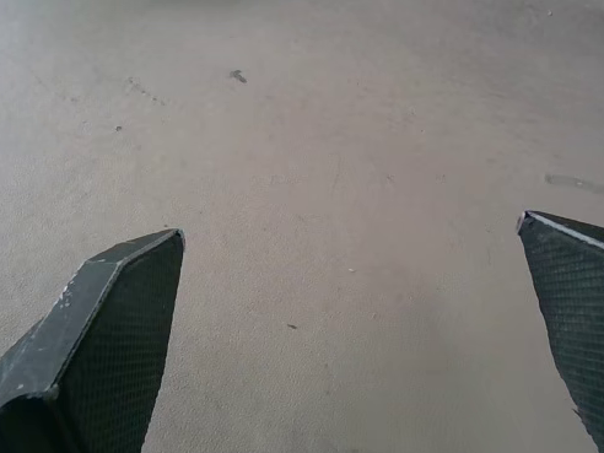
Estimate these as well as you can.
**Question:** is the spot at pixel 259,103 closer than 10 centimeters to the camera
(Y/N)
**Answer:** N.

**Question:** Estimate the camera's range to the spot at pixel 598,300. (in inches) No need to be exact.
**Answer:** About 3 inches.

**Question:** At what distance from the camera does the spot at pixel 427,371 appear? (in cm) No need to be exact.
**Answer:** Its depth is about 12 centimeters.

